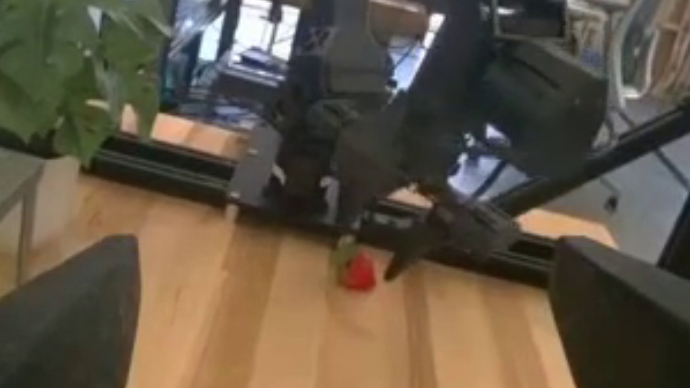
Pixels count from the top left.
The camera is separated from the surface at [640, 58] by 309.7 cm.
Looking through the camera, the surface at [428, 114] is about 53.4 cm away.
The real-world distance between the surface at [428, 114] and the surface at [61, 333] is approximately 47.2 cm.
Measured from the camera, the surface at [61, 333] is 7.5 cm away.
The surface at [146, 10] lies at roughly 52.3 cm from the camera.
